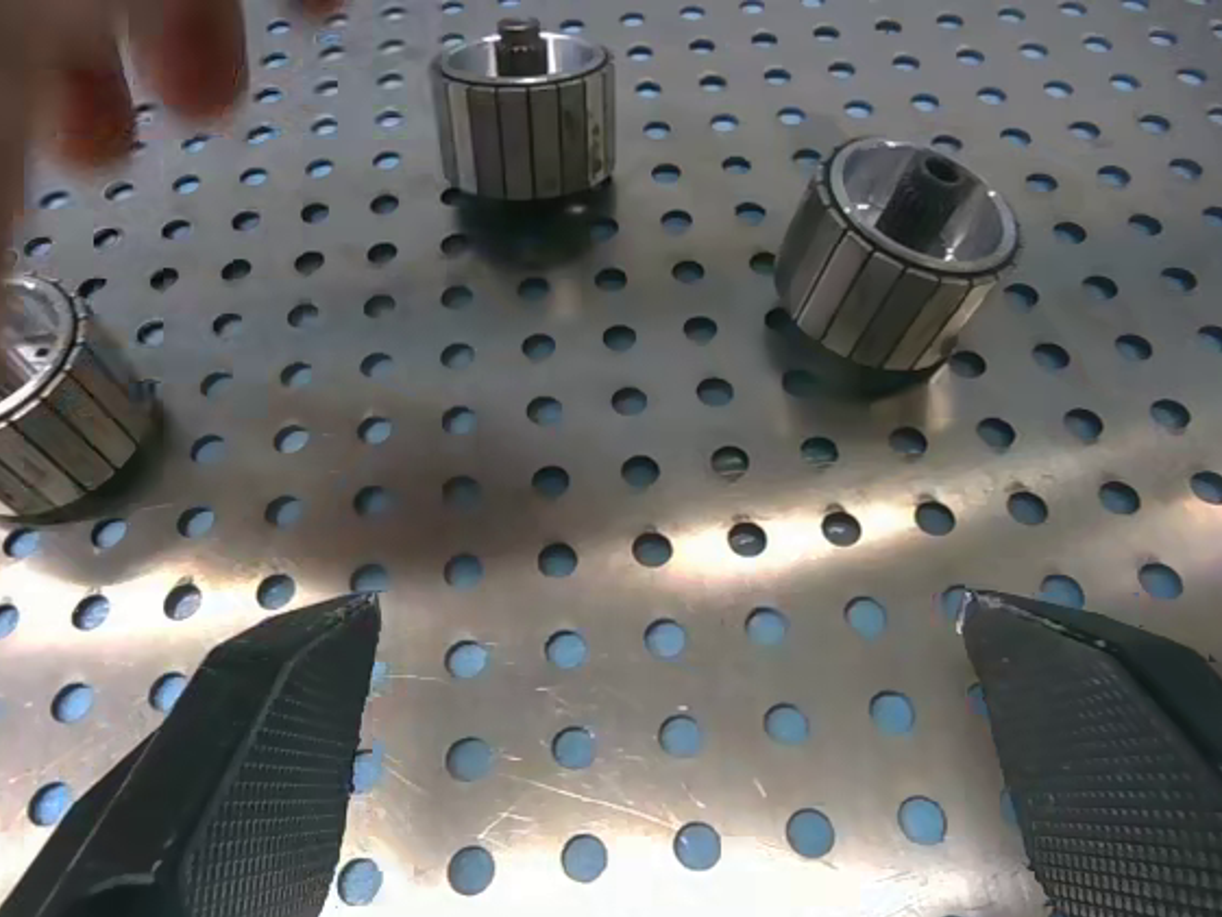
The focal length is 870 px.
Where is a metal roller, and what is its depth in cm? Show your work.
Location: (898, 245)
Opposite edges: (825, 346), (953, 159)
Span in the image = √((953 - 825)² + (346 - 159)²) = 227 px
Physical span ≈ 3.7 cm
Distance = focal length · physical span / span in the image = 870 · 3.7 / 227 = 14.2 cm
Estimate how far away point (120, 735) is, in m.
0.130
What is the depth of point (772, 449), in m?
0.152
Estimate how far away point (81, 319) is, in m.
0.142
